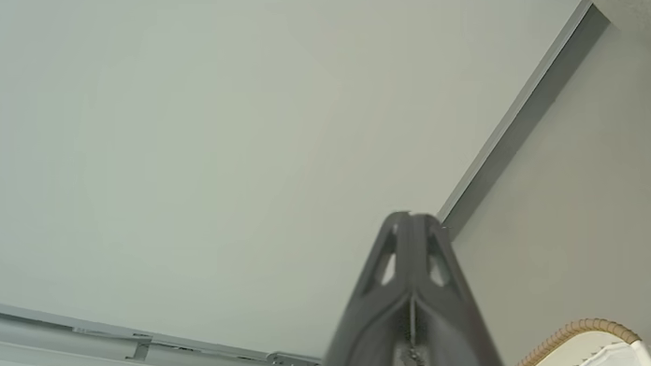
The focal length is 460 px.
greater camera distance (pixel (142, 91), pixel (571, 303)): pixel (142, 91)
pixel (222, 63) distance from lens: 0.67 meters
pixel (612, 195)/pixel (199, 299) farther from lens: pixel (199, 299)
larger camera distance pixel (426, 12) or pixel (201, 171): pixel (201, 171)
